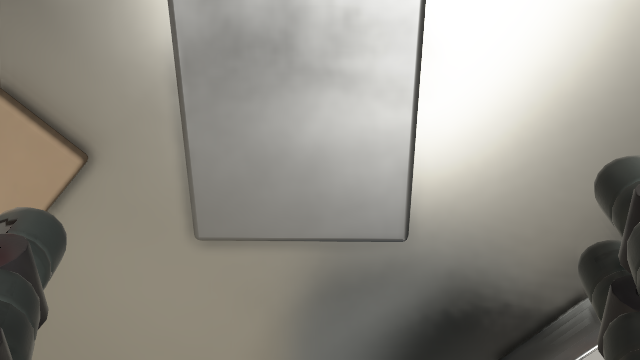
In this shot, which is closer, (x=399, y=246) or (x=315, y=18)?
(x=315, y=18)

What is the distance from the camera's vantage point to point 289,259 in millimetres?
290

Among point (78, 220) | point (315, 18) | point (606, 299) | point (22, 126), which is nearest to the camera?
point (606, 299)

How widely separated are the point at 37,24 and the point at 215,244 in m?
0.14

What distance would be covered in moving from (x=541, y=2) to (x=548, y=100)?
48mm

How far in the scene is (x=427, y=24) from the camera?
238mm

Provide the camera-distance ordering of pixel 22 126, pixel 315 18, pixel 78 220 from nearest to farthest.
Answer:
pixel 315 18 < pixel 22 126 < pixel 78 220

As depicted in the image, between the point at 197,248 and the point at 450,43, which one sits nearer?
the point at 450,43

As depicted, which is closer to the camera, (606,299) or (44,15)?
(606,299)

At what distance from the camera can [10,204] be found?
10.56 inches

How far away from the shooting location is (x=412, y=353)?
1.032 feet

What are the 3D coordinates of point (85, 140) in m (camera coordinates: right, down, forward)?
(-0.124, -0.021, 0.264)

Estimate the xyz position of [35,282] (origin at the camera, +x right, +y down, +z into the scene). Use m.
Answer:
(-0.062, 0.022, 0.108)

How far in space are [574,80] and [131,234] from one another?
0.822 feet

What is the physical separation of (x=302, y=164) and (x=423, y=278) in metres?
0.10

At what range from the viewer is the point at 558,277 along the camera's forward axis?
0.29m

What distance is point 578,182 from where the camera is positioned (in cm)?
26.8

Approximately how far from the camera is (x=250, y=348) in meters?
0.32

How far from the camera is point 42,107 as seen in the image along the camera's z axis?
257 mm

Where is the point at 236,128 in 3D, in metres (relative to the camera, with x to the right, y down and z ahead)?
(-0.042, -0.026, 0.251)

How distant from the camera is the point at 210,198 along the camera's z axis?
0.27 m

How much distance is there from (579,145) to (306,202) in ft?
0.48

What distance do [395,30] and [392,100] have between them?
33 mm
